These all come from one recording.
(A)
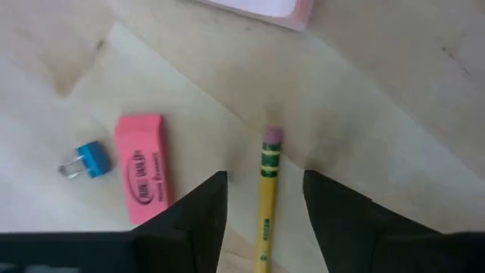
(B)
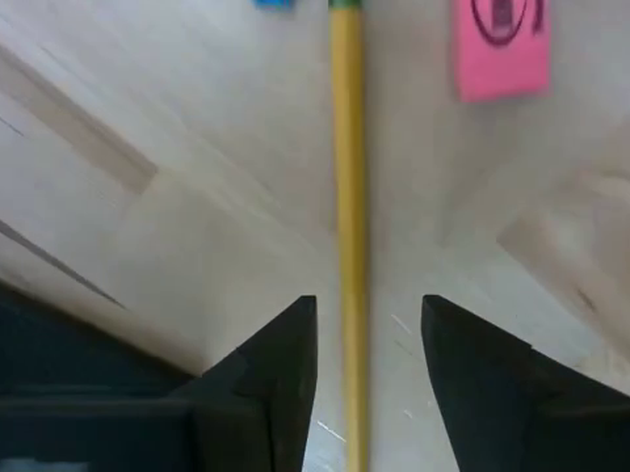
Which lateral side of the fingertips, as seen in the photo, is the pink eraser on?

right

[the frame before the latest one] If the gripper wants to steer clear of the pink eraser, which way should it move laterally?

right

